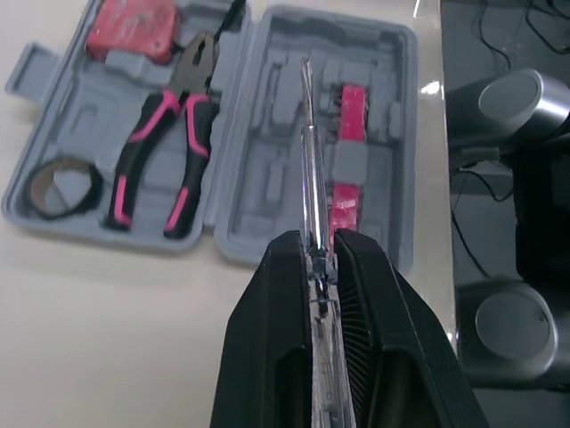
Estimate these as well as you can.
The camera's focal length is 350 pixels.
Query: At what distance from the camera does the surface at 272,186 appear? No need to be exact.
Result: 9 in
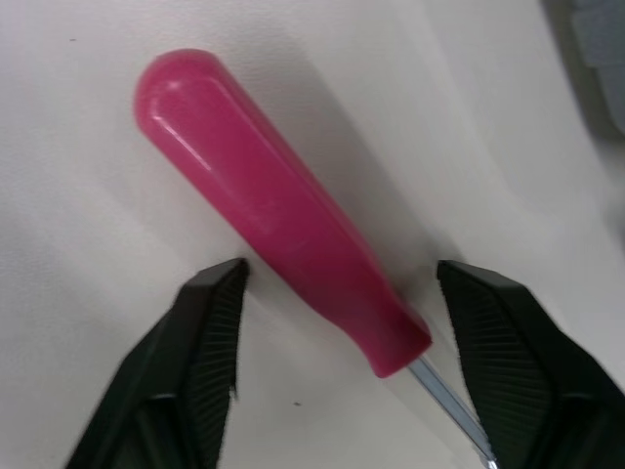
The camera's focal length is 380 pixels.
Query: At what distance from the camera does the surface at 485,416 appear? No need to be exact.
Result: 3 in
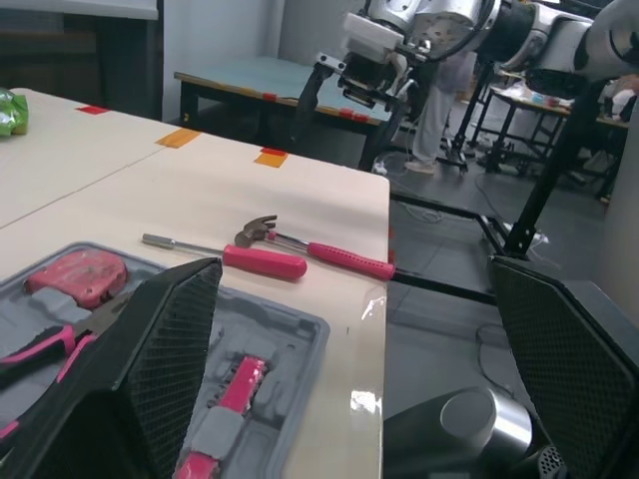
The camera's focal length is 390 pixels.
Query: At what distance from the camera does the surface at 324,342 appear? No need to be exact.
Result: 12 in
